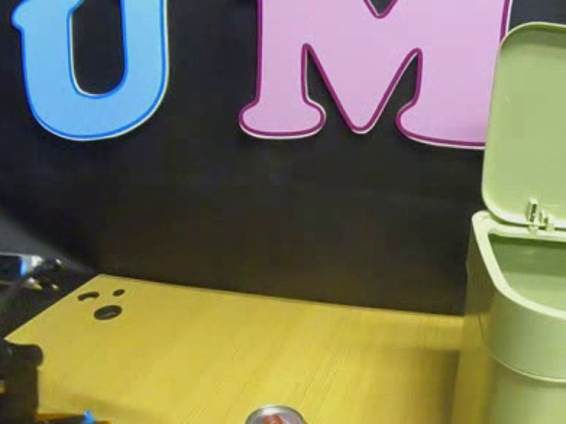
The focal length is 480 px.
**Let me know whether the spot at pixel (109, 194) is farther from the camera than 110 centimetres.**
no

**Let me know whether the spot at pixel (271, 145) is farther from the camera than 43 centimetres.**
yes

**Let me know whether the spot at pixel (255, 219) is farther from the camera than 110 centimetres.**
no

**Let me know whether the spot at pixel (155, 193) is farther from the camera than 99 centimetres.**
no

